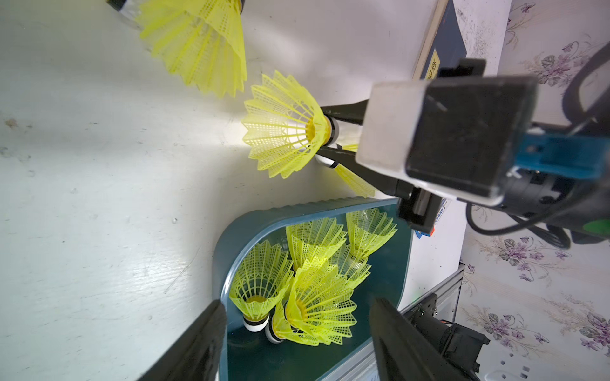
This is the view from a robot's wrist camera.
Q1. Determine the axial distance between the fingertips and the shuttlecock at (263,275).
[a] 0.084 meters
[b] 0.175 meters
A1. a

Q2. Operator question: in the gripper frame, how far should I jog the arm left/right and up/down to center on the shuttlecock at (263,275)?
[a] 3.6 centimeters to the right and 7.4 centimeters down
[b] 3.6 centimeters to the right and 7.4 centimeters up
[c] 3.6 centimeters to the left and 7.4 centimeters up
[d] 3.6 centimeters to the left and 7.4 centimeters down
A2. d

